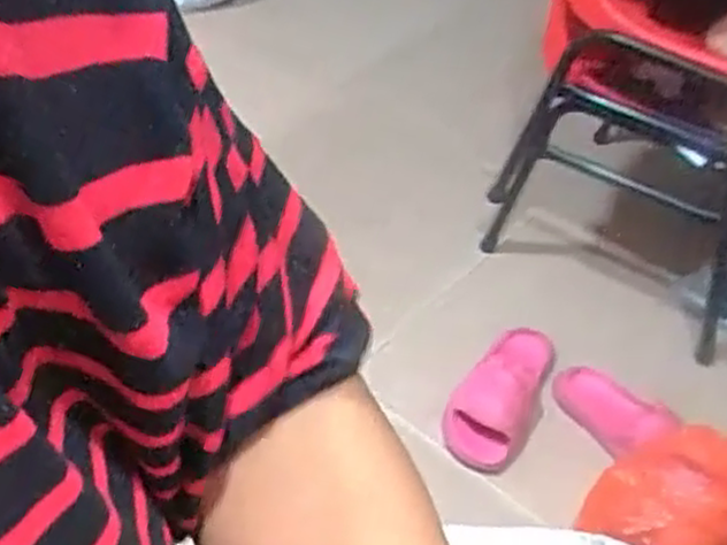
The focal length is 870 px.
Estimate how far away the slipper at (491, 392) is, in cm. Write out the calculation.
Edges: (531, 329), (466, 466)
Physical size across the line of sight: about 19.6 cm
Size in pixels = sqrt((531 - 466)^2 + (466 - 329)^2) = 152 px
Distance from the camera = focal length * physical size / size in pixels = 870 * 19.6 / 152 = 112.2 cm
